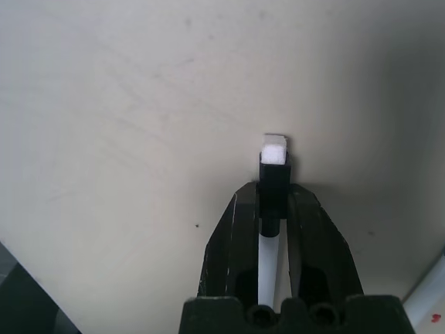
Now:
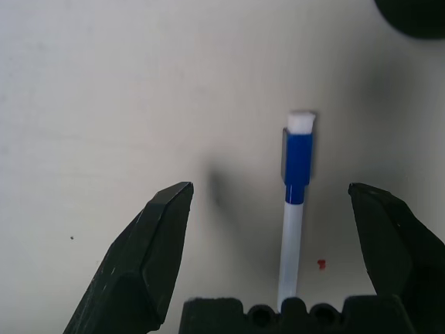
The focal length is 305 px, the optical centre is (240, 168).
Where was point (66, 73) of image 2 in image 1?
[286, 57]
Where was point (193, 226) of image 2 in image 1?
hidden
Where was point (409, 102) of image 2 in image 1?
out of view
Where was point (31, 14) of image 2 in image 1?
out of view
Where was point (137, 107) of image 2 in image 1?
[348, 119]
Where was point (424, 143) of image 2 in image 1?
out of view
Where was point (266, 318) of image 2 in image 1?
on the gripper
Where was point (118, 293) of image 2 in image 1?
on the gripper
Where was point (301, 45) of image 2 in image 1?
out of view
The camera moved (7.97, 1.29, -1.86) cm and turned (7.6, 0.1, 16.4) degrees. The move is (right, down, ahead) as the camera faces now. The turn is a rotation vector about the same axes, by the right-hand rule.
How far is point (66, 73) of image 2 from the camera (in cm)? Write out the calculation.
In image 1: (286, 57)
Lens distortion: small
Without the rotation = (286, 57) rotated by (-7.6, -0.1, -16.4) degrees = (257, 93)
Shift in x = 257 − 66 = 191 px
Pixels from centre = 257 − 240 = 17 px
Depth = (focal length × move right − pixels from centre × move ahead) ÷ shift = (305 × 7.97 − 17 × (-1.86)) ÷ 191 = (2430.85 − (-31.62)) ÷ 191 = 2462.47 ÷ 191 = 12.9 cm
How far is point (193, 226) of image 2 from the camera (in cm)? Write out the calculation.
In image 1: hidden, so can't triangulate
Estimated depth ≈ 15.2 cm
